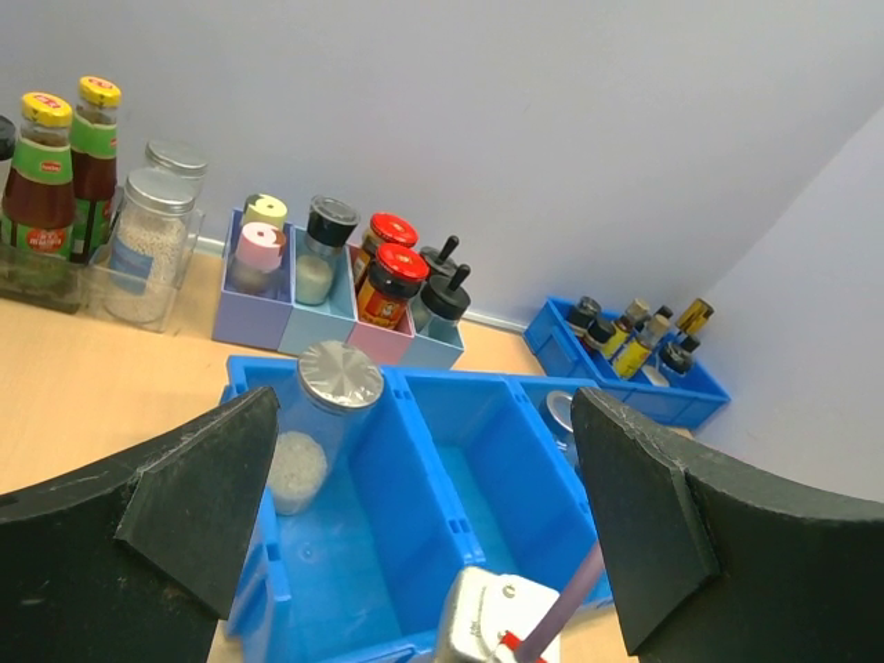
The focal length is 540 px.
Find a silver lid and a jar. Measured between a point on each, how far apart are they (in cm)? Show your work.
Silver lid: pixel (339, 376), depth ~ 40.5 cm
Jar: pixel (397, 270), depth ~ 60.5 cm
Difference across the image ~ 10.8 cm
Depth difference = 60.5 - 40.5 = 20.0 cm
Straight-line distance = sqrt(difference across the image**2 + depth difference**2) = sqrt(10.8**2 + 20.0**2) = 22.7 cm
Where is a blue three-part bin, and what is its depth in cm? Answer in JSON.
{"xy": [444, 431], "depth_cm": 59.4}
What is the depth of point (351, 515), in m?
0.503
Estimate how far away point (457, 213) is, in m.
0.771
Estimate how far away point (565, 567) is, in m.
0.497
